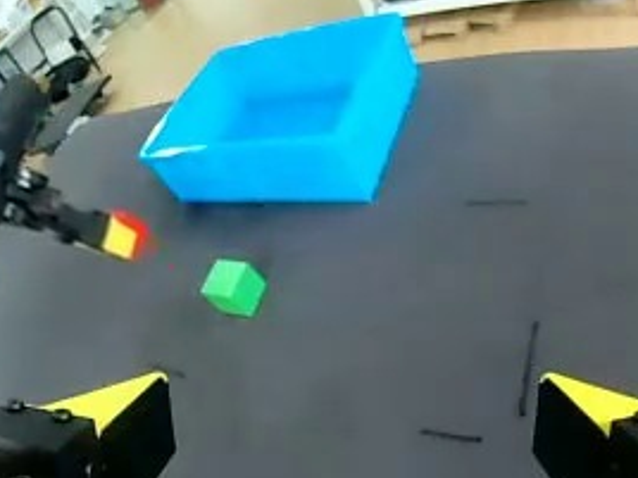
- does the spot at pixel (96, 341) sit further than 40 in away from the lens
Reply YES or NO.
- NO
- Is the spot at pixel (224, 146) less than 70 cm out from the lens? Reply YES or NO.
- YES
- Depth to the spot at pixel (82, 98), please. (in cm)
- ~288.9 cm
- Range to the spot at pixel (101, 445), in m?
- ~0.082 m
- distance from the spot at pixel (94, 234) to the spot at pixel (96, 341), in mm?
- ~144 mm
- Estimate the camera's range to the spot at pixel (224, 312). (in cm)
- ~38.4 cm
